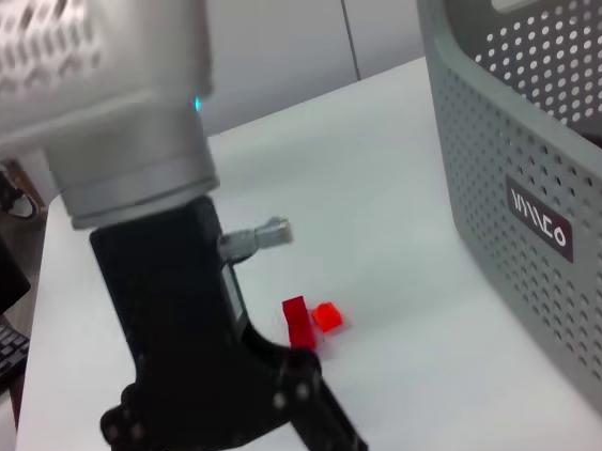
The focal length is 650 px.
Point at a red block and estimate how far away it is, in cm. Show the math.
Pixel: (327, 317)
Edge pixels: (320, 305), (334, 328)
Apparent size = sqrt((334 - 320)^2 + (328 - 305)^2) = 27 px
Actual size ≈ 1.8 cm
Distance from the camera = focal length * actual size / apparent size = 650 * 1.8 / 27 = 43.3 cm
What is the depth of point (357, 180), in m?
0.558
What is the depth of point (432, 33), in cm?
32.7
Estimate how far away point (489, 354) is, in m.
0.375
